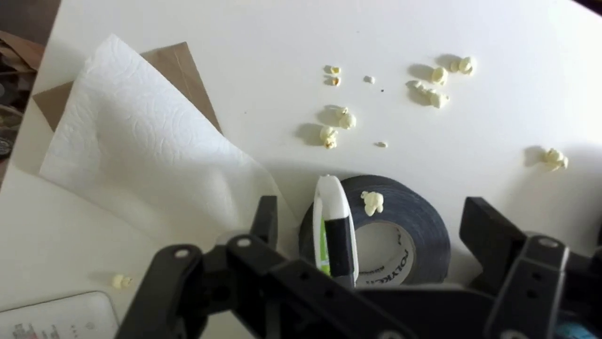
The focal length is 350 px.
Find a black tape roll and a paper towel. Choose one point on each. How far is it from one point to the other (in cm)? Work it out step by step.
Black tape roll: at (408, 212), depth: about 34.1 cm
Paper towel: at (141, 156), depth: about 33.4 cm
Gap across the image: about 26.6 cm
Depth gap = 34.1 - 33.4 = 0.7 cm
Total distance = sqrt(gap across the image^2 + depth gap^2) = sqrt(26.6^2 + 0.7^2) = 26.6 cm
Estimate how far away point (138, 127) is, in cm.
31.5
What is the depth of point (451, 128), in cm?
37.7
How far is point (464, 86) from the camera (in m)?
0.370
